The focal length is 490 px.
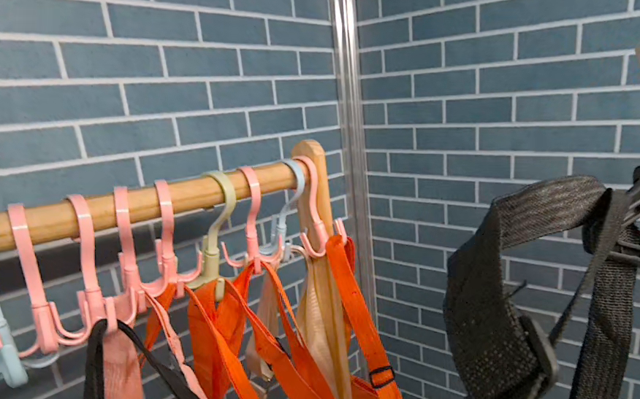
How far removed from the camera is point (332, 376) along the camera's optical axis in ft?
2.03

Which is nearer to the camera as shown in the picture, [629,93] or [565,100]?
[629,93]

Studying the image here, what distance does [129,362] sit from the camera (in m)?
0.48

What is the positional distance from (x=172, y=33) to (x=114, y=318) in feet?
1.33

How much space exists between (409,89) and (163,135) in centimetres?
41.8

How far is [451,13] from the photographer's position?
2.676 ft

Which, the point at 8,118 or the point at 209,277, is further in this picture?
the point at 8,118

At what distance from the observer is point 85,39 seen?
2.136 feet

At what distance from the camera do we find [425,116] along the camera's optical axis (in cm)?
88.2

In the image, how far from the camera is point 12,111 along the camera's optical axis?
0.60 m

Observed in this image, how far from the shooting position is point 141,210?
1.574 ft

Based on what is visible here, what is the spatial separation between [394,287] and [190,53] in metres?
0.55

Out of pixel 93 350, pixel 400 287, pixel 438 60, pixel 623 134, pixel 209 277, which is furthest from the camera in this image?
pixel 400 287

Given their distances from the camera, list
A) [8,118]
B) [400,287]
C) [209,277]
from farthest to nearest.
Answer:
1. [400,287]
2. [8,118]
3. [209,277]

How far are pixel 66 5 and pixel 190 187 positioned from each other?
0.27 m

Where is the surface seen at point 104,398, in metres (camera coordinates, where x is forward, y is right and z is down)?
(0.458, -0.192, 0.172)

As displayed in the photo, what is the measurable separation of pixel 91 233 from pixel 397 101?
2.004 feet

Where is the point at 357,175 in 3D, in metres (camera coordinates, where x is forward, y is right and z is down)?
(0.986, 0.078, -0.037)

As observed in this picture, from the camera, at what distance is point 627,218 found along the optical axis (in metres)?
0.25

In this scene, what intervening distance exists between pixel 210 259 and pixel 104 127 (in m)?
0.23

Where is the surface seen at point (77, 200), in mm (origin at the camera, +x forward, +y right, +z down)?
(440, -192, 6)

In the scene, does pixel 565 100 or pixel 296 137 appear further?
pixel 296 137

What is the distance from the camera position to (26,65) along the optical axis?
61.0cm
